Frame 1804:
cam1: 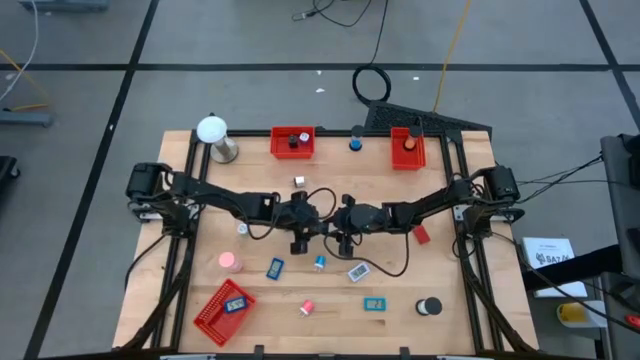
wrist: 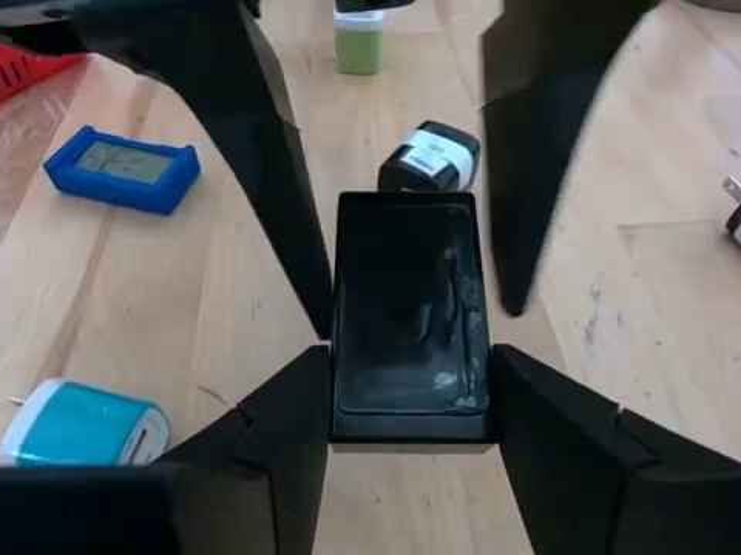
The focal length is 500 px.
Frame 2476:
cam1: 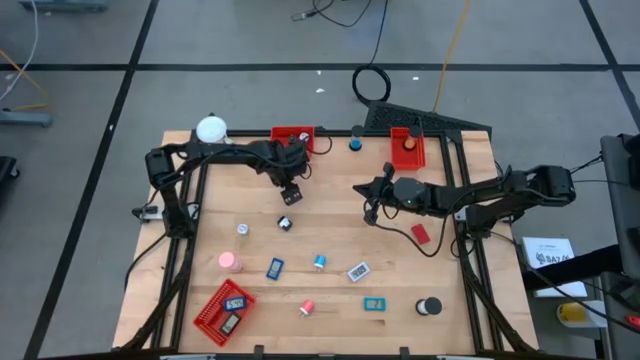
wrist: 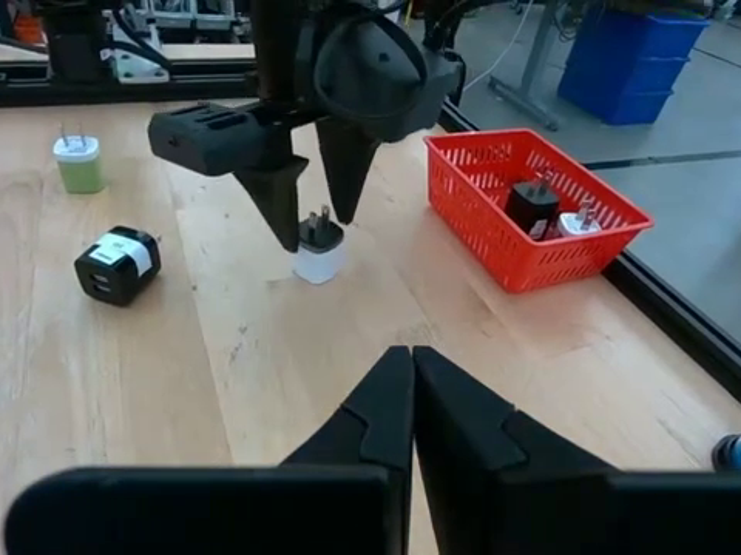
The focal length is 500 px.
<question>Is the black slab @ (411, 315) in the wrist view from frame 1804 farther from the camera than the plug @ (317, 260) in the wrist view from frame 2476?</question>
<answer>no</answer>
